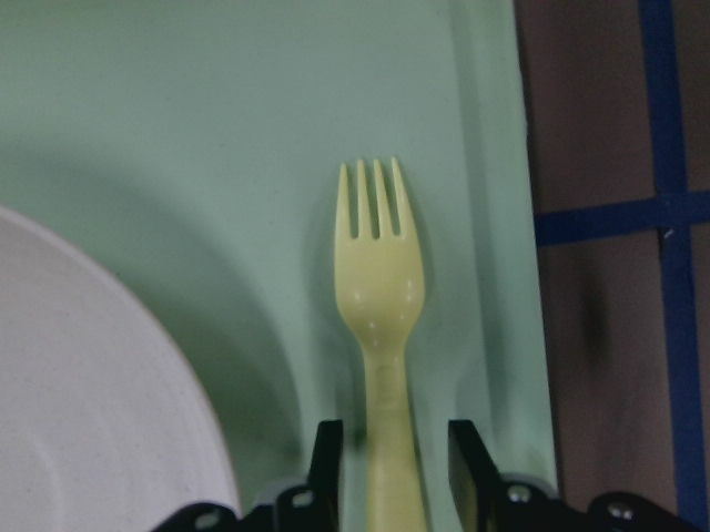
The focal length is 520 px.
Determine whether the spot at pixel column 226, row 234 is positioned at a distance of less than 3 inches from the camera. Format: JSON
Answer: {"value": false}
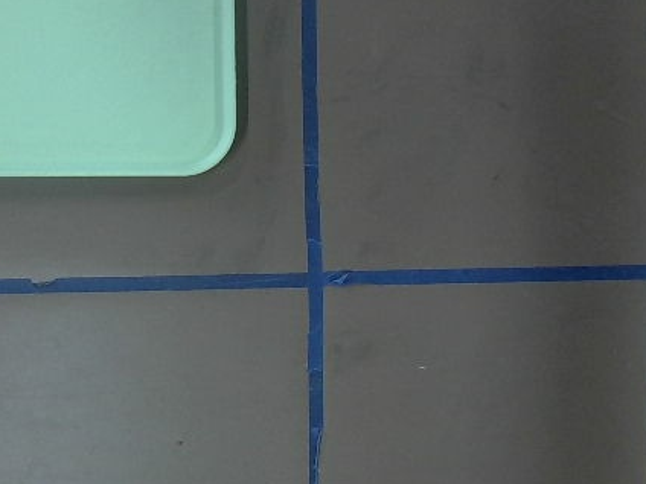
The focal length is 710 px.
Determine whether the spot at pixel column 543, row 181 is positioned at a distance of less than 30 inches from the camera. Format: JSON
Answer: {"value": true}
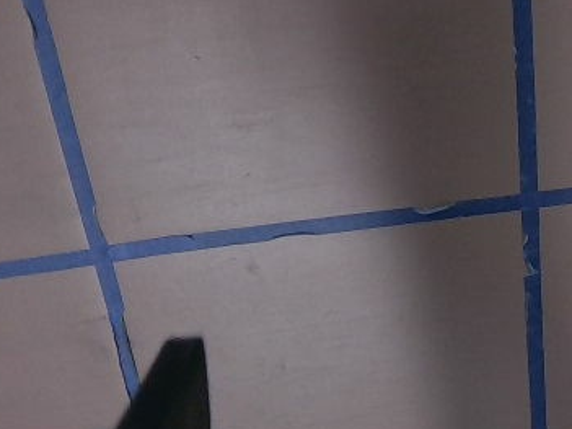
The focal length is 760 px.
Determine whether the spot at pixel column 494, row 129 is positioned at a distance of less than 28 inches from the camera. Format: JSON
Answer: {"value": true}
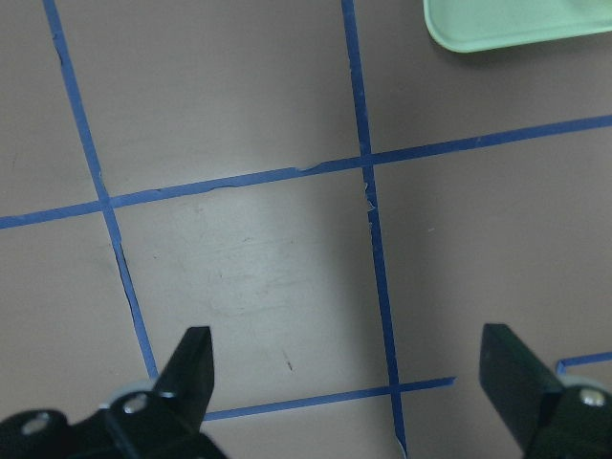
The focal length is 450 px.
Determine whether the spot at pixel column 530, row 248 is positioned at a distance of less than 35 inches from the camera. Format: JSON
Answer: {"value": true}
